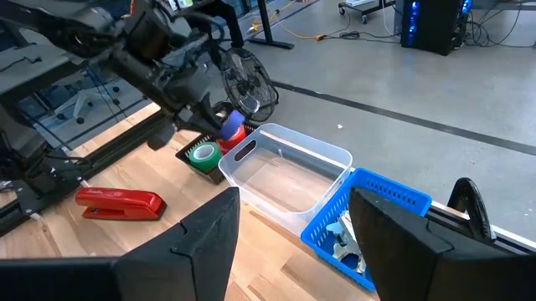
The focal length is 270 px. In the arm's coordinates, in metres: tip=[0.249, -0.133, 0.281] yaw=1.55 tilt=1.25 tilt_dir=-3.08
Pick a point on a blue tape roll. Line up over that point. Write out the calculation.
Blue tape roll: at (233, 122)
Spot straight below the gripper: below the picture
Offset right in the picture ≈ -0.136 m
Offset up in the picture ≈ 0.365 m
Picture right, in the arm's axes = (cos(yaw), sin(yaw)) = (cos(1.55), sin(1.55)) = (0.021, 1.000)
Picture up, in the arm's axes = (-sin(yaw), cos(yaw)) = (-1.000, 0.021)
Move = offset right * picture right + offset up * picture up = -0.136 * (0.021, 1.000) + 0.365 * (-1.000, 0.021) = (-0.368, -0.128) m
New position = tip + move = (0.249, -0.133) + (-0.368, -0.128) = (-0.119, -0.261) m
Distance to move = sqrt((-0.368)^2 + (-0.128)^2) = 0.390 m
Lined up to begin with (within 0.02 m)? 0.390 >= 0.02, so no
